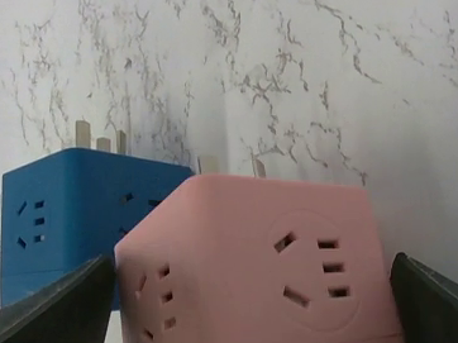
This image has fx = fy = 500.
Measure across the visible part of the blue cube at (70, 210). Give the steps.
Actual span ≈ 7.7 cm
Endpoints: (0, 242), (174, 164)
Span in pixels = √((174 − 0)² + (242 − 164)²) = 191 px
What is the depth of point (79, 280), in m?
0.12
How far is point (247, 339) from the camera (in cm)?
10.8
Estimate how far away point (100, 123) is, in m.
0.27
